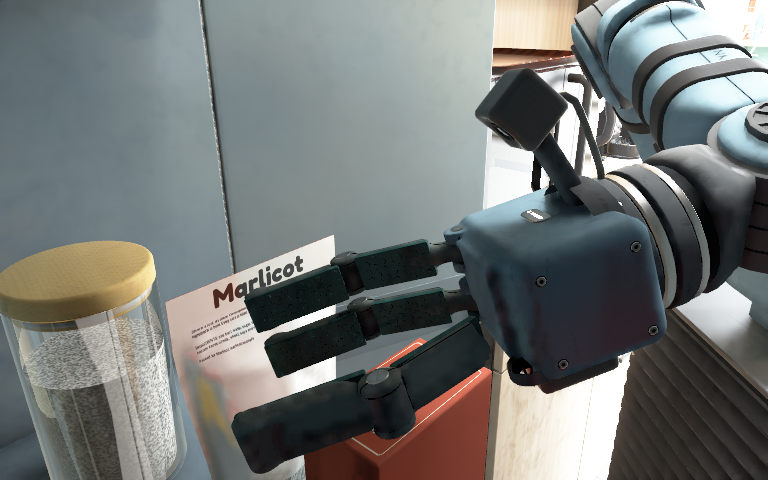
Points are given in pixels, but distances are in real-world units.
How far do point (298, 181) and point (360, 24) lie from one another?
0.590 ft

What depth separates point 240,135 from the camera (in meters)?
0.579

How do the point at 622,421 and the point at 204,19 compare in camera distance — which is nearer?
the point at 204,19

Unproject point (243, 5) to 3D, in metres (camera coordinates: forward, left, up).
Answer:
(0.539, 0.134, 0.223)

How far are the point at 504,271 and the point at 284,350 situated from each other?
12.5 centimetres

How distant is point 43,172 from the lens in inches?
17.94

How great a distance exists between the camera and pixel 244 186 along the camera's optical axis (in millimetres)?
599

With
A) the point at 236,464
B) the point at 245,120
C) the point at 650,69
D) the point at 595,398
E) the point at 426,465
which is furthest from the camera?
the point at 595,398

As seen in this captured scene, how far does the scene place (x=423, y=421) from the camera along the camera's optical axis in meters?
0.288

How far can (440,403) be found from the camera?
0.987 feet

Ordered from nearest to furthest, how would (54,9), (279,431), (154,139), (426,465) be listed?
(279,431)
(426,465)
(54,9)
(154,139)

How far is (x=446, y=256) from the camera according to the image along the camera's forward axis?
10.43 inches

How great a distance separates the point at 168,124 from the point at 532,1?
1.150 meters

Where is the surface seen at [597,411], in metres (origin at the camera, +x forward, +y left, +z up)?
(1.351, -0.510, -0.409)

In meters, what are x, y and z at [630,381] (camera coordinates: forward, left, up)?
(0.984, -0.429, -0.246)

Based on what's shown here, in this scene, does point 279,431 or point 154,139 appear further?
point 154,139

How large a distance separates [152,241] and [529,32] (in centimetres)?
118.5

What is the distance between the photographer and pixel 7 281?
37.4 cm

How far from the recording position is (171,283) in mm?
568

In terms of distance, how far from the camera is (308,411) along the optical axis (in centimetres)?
18.6

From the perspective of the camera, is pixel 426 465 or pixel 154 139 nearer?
pixel 426 465

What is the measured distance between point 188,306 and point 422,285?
455mm

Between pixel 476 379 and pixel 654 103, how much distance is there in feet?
0.590
